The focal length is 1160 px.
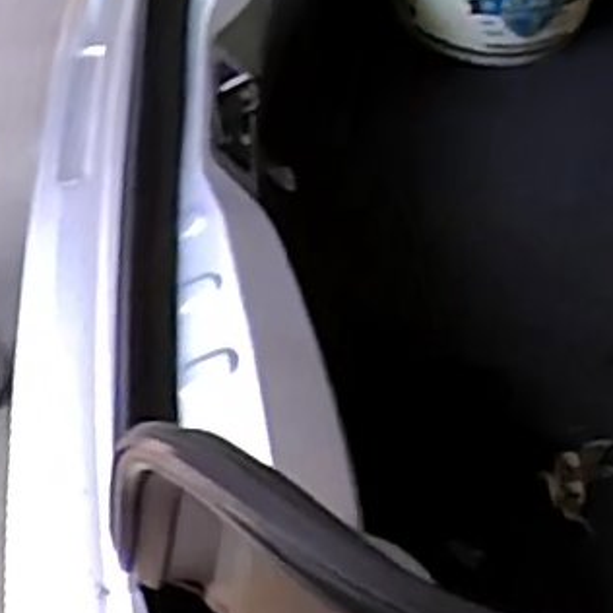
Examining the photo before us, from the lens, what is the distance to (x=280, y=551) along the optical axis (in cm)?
31.5

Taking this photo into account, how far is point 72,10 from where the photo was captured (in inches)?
52.96

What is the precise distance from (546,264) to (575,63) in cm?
31.5

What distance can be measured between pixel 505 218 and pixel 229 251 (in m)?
0.267

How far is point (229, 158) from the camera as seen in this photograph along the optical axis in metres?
0.829

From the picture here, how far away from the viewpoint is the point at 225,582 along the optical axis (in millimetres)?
499

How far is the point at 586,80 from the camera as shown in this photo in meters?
1.140

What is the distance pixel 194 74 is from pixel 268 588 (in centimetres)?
44.4

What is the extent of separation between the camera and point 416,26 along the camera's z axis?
1.128 metres

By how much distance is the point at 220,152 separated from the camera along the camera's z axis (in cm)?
81.4

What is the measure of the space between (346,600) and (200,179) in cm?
50.7

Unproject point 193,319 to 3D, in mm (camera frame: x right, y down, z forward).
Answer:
(-70, 8, 713)

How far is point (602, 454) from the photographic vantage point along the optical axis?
2.952 ft

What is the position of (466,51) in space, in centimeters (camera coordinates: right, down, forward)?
(15.7, -25.0, 113.6)

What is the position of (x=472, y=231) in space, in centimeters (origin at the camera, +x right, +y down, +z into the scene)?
(12.8, -5.8, 89.7)

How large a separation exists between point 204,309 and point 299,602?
0.262 m

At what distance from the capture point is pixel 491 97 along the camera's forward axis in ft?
3.843
